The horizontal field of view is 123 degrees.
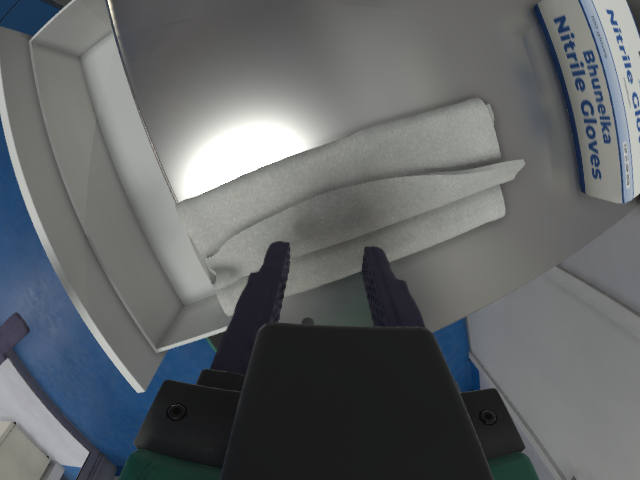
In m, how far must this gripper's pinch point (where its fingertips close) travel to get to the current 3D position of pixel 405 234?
0.088

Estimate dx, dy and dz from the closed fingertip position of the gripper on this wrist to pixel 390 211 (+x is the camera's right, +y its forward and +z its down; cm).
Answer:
(4.6, 3.8, -3.0)

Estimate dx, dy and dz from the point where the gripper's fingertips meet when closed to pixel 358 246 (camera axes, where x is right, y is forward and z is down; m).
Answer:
(0.026, 0.061, -0.005)

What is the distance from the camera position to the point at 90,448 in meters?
1.524

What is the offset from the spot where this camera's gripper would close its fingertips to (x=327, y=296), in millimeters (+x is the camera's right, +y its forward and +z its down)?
(3, 87, 39)

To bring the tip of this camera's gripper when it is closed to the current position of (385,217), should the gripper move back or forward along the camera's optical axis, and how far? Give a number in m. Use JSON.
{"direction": "forward", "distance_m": 0.039}

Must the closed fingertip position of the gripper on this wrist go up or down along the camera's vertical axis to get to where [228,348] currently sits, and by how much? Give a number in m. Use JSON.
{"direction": "down", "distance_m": 0.023}

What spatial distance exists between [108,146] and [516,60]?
2.007 feet

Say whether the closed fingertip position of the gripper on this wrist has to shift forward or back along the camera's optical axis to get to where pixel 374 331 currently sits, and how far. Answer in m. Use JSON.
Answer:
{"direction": "back", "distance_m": 0.120}

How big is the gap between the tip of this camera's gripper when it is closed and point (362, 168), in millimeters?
79

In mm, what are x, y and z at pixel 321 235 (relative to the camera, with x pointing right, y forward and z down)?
(1, 209, -3)

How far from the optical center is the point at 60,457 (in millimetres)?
1693

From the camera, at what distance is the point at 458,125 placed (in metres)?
0.203

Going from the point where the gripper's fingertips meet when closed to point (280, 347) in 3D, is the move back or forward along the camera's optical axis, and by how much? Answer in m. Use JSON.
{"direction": "back", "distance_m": 0.125}

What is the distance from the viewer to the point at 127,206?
452 mm

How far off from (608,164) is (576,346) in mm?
605

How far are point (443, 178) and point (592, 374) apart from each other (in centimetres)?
74.4

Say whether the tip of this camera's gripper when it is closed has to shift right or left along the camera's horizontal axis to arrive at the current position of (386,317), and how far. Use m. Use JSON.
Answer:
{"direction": "right", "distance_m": 0.021}

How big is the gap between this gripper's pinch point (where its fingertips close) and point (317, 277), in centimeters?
6.7

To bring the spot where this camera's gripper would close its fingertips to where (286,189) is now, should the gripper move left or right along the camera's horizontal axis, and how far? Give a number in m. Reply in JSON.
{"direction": "left", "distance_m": 0.028}
